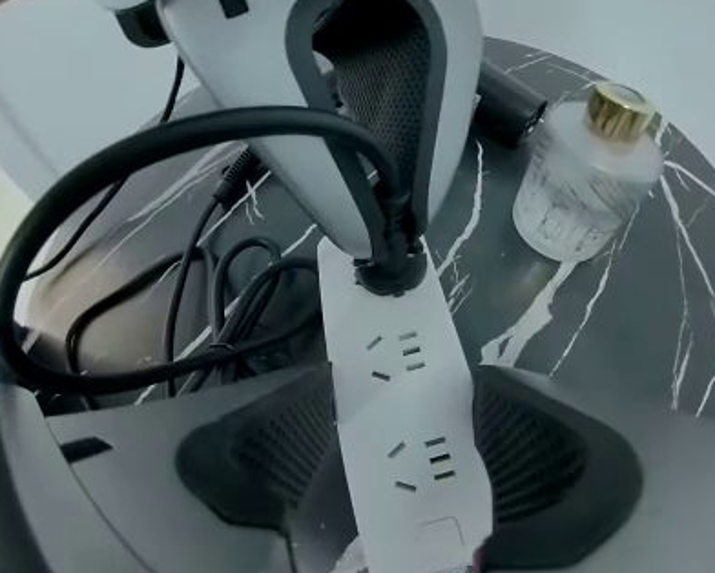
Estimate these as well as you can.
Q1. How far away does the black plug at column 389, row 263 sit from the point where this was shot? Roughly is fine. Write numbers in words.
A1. One hundred seven millimetres.

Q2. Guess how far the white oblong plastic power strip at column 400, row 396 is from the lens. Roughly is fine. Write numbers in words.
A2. One hundred seven millimetres.

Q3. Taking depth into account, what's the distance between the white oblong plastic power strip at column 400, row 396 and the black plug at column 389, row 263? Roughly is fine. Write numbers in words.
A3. Fifty-three millimetres.

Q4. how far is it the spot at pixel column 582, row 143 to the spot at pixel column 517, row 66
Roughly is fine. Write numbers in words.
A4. Two hundred ninety-six millimetres.

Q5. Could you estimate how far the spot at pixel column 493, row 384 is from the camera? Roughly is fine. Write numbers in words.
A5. Eighty-one millimetres.

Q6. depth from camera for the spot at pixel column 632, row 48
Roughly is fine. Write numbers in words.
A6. One hundred sixty-nine millimetres.

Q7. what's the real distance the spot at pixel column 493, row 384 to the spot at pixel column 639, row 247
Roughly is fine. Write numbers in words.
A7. One hundred sixty-two millimetres.

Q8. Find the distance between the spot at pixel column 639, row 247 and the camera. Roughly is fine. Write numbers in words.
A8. One hundred twenty-six millimetres.

